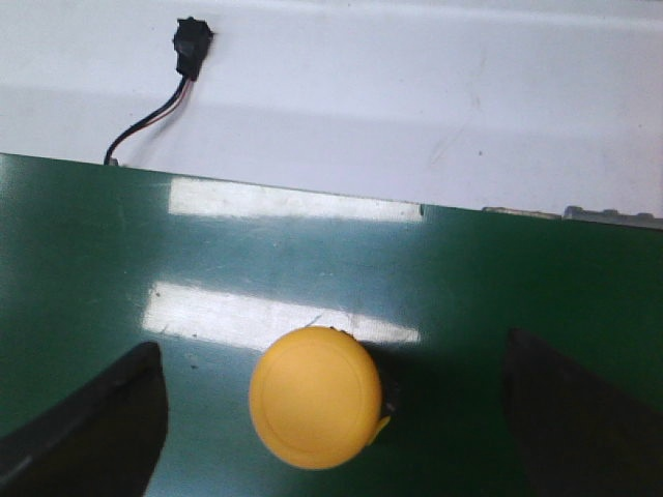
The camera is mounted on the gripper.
Q: In the eye-in-hand camera, how far vertically is the round yellow plastic push button from the gripper's approach line? Answer in cm. Format: JSON Positive means down.
A: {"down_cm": 1.8}
Q: What is the depth value of the smooth green conveyor belt? Answer in cm. Format: JSON
A: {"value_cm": 24.4}
Q: If I'm looking through this camera, how far away is the round yellow plastic push button? Answer in cm. Format: JSON
A: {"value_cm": 13.7}
Q: In which lateral direction, left or right, does the smooth green conveyor belt sit relative to the gripper? Format: JSON
A: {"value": "left"}
Q: State the lateral offset of the round yellow plastic push button with respect to the gripper tips. Answer in cm. Format: JSON Positive means right.
A: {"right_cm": -0.6}
